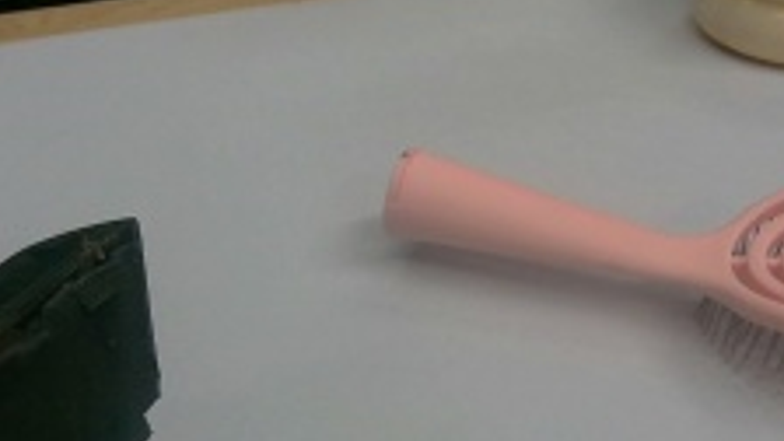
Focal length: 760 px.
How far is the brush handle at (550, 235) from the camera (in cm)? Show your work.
Actual size ≈ 10.2 cm
Endpoints: (389, 187), (704, 281)
Apparent size = √((704 - 389)² + (281 - 187)²) = 329 px
Distance from the camera = focal length × actual size / apparent size = 760 × 10.2 / 329 = 23.6 cm
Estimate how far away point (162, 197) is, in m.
0.29
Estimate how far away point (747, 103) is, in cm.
36.0
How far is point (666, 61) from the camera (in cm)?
39.4
